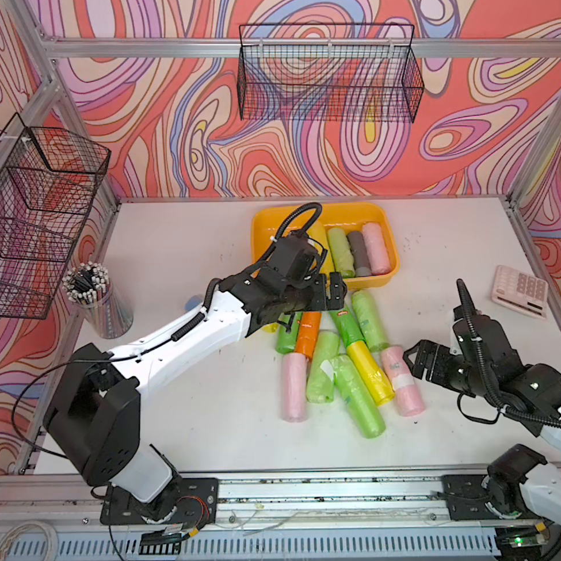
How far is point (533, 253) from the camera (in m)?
1.164
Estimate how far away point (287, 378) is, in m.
0.861
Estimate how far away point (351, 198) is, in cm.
125.9
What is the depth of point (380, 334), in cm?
93.4
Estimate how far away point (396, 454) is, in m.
0.802
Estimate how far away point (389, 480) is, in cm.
78.0
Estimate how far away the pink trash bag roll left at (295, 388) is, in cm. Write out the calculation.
Actual size ≈ 13.4 cm
Opposite edges: (295, 354), (295, 422)
Apparent size = 422 - 354 = 68 px
Focal length ≈ 420 px
Depth = focal length × actual size / apparent size = 420 × 13.4 / 68 = 82.8 cm
